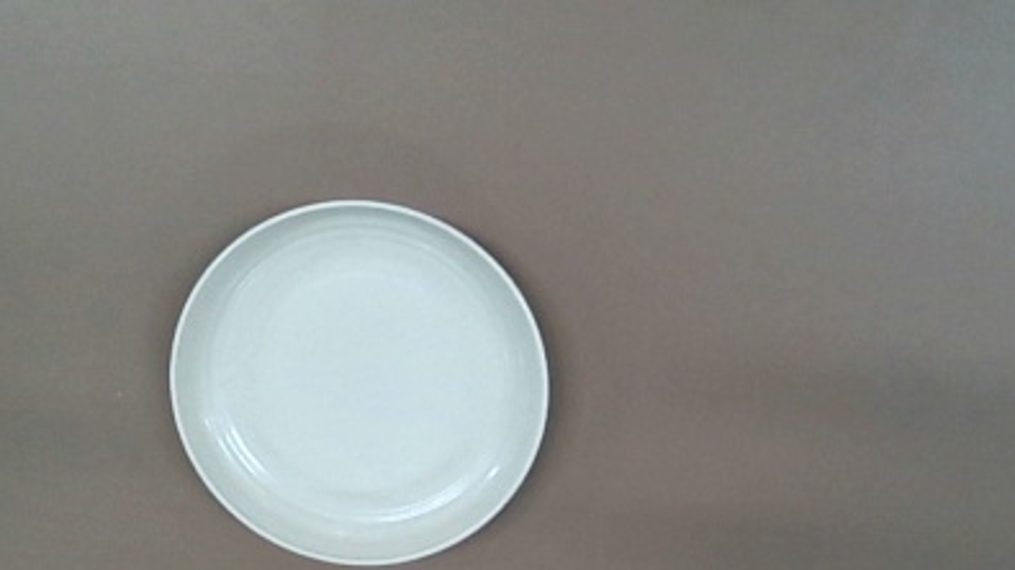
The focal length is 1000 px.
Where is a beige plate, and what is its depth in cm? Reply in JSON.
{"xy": [363, 381], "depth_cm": 54.0}
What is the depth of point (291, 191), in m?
0.518
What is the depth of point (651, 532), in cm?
56.0
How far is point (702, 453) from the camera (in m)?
0.546
